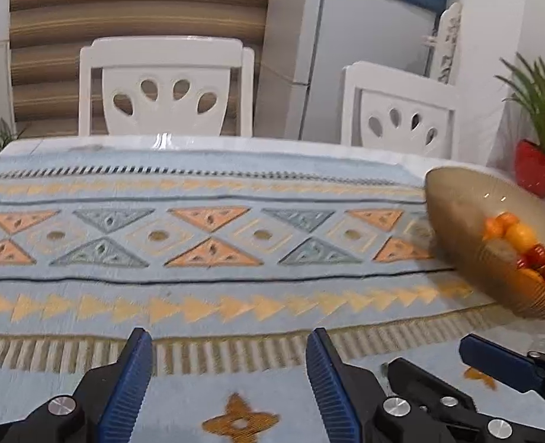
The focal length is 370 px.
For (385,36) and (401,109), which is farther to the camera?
(385,36)

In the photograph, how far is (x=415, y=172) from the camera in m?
0.648

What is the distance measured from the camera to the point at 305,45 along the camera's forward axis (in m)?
1.147

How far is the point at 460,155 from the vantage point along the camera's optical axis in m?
0.954

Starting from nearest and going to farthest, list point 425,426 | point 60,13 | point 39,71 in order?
point 425,426 < point 60,13 < point 39,71

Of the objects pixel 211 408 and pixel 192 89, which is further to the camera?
pixel 192 89

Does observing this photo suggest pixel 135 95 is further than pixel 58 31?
No

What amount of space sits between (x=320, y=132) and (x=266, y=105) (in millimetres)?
369

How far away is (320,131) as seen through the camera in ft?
4.325

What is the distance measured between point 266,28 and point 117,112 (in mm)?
1110

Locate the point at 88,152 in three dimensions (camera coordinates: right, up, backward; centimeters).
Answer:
(-26.9, 10.7, -48.9)

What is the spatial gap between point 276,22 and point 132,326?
1456mm

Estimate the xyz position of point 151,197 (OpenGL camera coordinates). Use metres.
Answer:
(-0.131, 0.027, -0.385)

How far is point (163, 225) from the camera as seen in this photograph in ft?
1.134

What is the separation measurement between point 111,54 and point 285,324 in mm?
651

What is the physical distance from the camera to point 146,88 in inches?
28.29

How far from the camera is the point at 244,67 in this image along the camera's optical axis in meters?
0.746

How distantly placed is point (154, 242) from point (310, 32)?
106.8 cm

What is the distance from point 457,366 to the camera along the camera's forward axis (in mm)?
252

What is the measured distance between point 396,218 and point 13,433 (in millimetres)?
437

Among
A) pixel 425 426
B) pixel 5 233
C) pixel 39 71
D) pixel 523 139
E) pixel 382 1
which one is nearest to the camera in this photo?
pixel 425 426

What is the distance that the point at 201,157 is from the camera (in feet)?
1.710

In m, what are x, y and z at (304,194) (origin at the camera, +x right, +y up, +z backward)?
(0.039, 0.033, -0.446)
